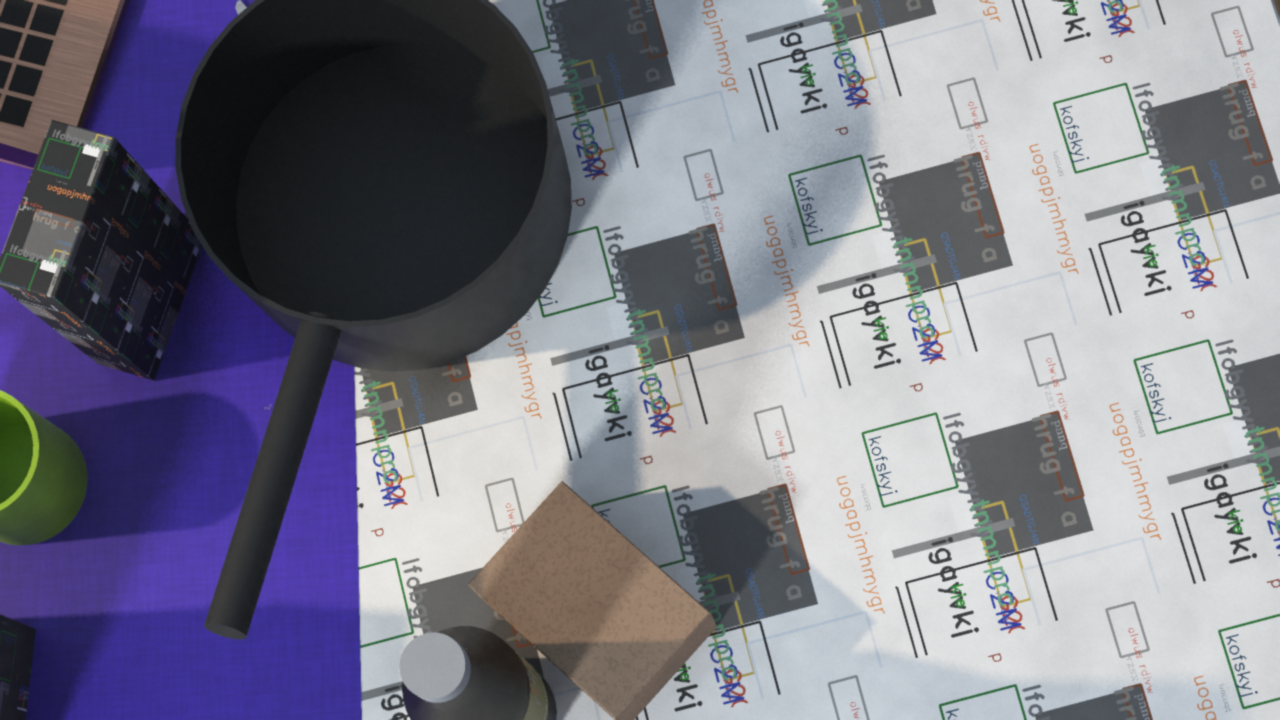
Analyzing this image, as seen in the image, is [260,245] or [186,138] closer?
[186,138]

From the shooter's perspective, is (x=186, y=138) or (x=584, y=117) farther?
(x=584, y=117)

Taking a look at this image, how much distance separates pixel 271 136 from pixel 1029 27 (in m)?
0.433

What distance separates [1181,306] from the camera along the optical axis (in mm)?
1413

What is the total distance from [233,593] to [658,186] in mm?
348

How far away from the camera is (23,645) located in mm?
1403

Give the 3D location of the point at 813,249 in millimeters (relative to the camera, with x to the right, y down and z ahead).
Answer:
(96, -61, 1437)

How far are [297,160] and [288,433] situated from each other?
0.728 ft

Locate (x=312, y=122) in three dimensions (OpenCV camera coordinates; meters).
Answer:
(-0.186, -0.135, 1.474)

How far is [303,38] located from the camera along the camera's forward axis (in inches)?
56.56

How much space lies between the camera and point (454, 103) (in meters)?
1.470

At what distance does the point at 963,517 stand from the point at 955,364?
8.5cm

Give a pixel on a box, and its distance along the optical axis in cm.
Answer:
(100, 251), 131.4 cm

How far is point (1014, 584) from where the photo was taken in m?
1.386

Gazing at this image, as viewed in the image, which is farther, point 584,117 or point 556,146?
point 584,117

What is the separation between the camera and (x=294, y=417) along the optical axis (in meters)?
1.311

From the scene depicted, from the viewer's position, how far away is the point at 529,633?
134.1 cm

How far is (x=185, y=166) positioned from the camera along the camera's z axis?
4.478 ft

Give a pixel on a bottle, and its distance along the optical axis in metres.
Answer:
[471,679], 1.191 metres
